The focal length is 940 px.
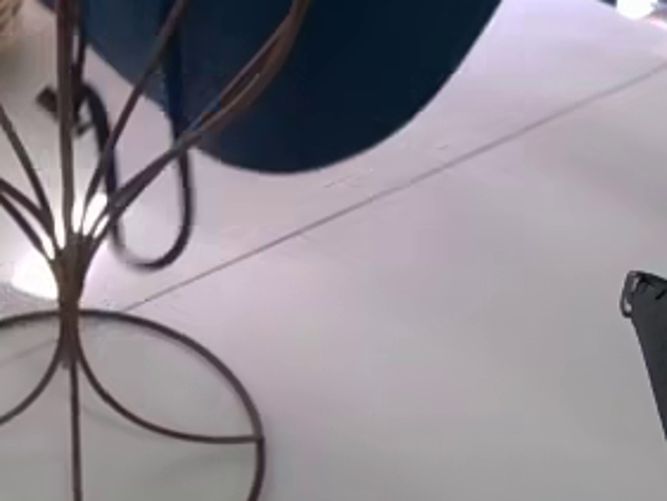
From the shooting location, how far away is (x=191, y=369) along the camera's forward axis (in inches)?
15.72

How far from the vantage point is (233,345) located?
0.41 m

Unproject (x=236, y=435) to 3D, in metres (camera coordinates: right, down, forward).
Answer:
(-0.039, 0.074, 0.372)

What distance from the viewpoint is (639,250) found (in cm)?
53.9

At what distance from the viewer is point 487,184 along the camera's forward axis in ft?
1.88

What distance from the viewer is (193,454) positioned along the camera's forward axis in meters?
0.36

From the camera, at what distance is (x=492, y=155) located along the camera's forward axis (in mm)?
604

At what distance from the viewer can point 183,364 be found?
0.40 metres

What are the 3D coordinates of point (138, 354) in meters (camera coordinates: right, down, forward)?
(-0.084, 0.045, 0.400)

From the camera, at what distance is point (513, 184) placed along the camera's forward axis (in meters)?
0.58

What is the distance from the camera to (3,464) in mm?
341

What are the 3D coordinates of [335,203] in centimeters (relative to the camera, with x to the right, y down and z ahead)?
(0.0, -2.7, 52.5)
